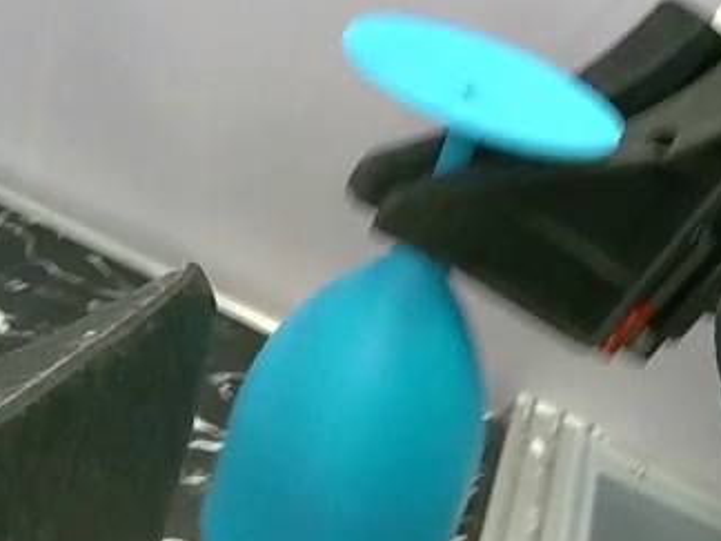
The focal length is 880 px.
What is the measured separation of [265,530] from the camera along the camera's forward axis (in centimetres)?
26.0

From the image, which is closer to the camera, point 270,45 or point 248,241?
point 270,45

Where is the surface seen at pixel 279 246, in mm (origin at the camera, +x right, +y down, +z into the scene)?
(-70, -23, 791)

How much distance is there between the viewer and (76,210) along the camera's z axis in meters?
0.828

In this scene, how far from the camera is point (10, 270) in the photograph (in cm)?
75.1

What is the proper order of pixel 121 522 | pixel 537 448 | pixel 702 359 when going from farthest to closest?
pixel 537 448, pixel 702 359, pixel 121 522

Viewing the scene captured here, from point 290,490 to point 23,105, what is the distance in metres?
0.646

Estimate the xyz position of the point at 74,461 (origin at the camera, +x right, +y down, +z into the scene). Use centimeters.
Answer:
(-3.2, 2.1, 10.6)

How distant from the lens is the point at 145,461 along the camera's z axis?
0.128 metres

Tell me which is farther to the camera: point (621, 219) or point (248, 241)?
point (248, 241)

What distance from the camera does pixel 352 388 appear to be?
0.796 ft

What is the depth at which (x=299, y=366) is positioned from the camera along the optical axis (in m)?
0.253

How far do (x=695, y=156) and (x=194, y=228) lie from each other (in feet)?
2.075

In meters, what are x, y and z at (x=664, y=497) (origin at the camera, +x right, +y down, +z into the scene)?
(0.278, 0.208, 0.792)

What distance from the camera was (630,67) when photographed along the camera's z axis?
0.251 meters

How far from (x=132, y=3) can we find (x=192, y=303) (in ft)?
1.993

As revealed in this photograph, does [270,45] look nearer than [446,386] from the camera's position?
No

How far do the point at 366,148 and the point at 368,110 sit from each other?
0.115ft

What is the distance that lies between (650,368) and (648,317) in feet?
1.750

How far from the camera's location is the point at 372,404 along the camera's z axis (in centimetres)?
24.1

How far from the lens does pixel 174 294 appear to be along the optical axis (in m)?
0.137

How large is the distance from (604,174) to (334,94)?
0.472 metres

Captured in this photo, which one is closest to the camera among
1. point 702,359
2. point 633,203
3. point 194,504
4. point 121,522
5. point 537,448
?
point 121,522
